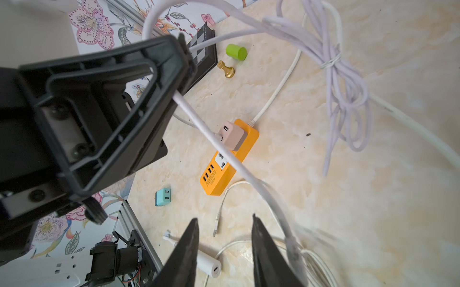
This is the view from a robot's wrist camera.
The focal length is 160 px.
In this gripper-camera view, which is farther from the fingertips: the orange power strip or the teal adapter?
teal adapter
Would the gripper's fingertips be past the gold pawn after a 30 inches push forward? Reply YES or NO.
YES
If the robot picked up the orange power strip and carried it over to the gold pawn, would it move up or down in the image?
up
